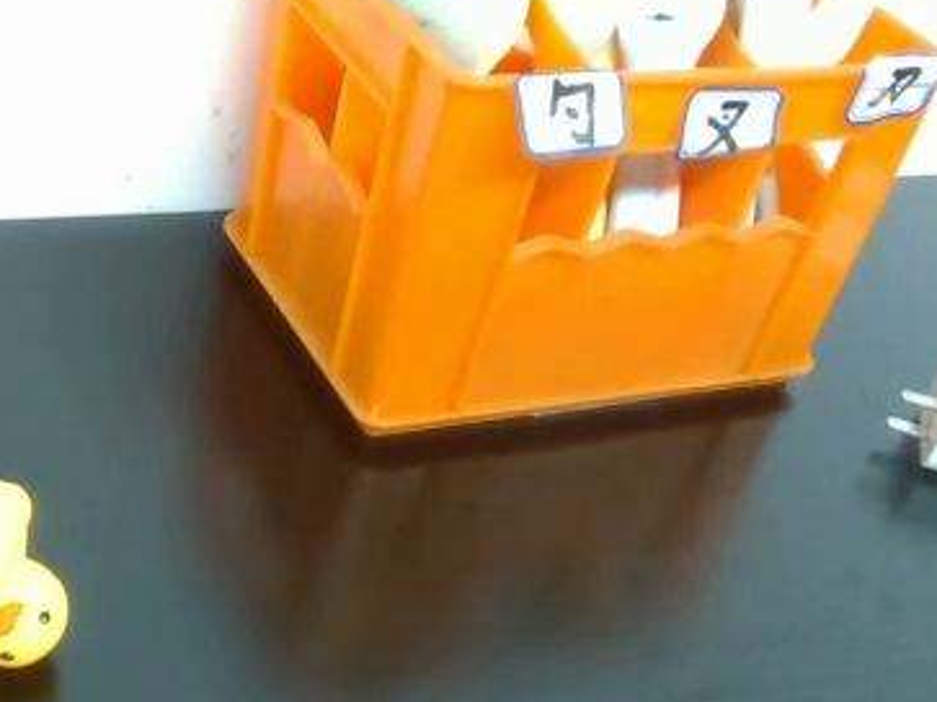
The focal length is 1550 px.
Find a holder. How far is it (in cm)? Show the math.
Pixel: (620, 280)
Endpoints: (250, 152), (852, 263)
Size in pixels = sqrt((852 - 250)^2 + (263 - 152)^2) = 612 px
Actual size: about 22.2 cm
Distance = focal length * actual size / size in pixels = 1550 * 22.2 / 612 = 56.2 cm
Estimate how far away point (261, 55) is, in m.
0.60
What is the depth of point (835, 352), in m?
0.65
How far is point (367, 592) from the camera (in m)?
0.48
